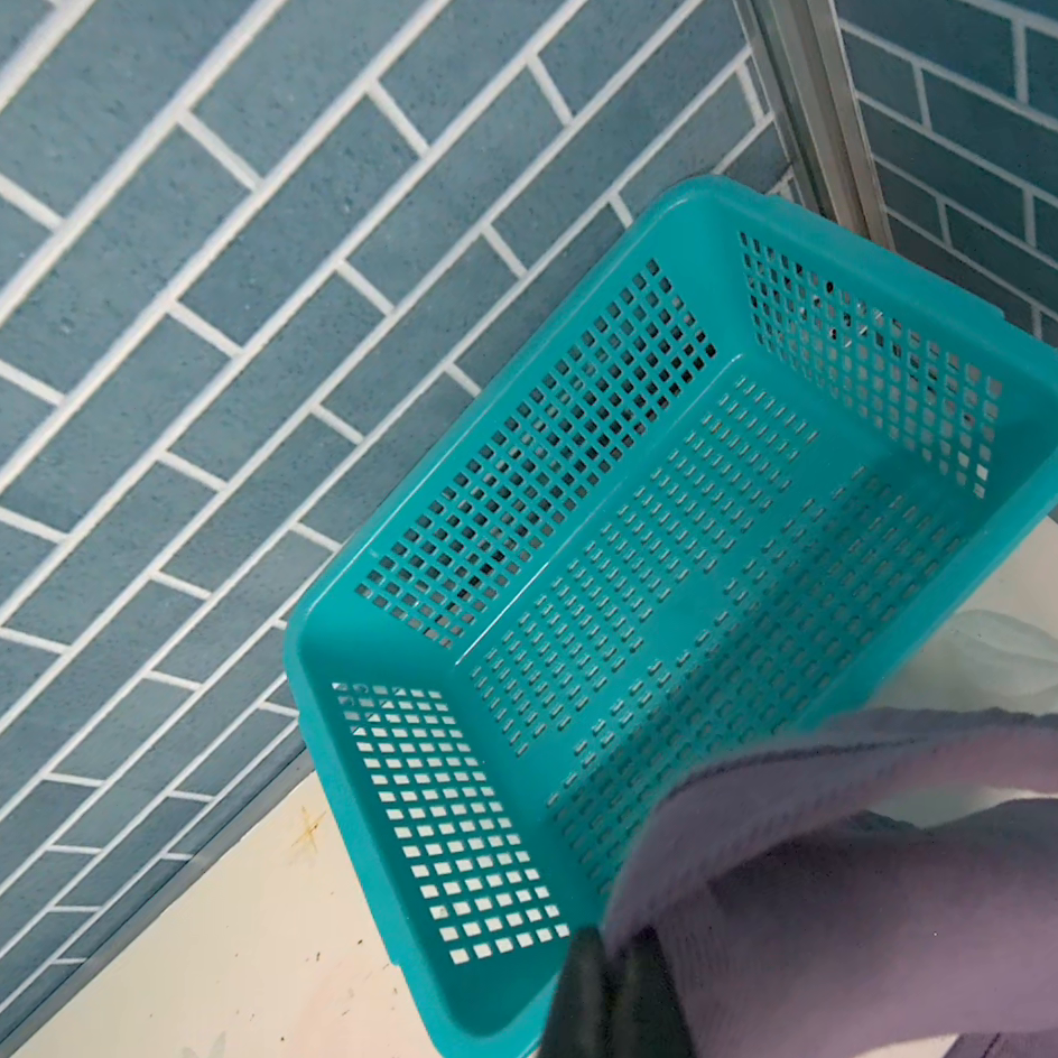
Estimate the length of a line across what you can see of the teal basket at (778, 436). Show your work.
True size ≈ 35.7 cm
Opposite edges: (357, 872), (931, 275)
Apparent size = √((931 − 357)² + (872 − 275)²) = 828 px
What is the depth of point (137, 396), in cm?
34.8
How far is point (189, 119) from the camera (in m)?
0.294
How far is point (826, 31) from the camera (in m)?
0.379
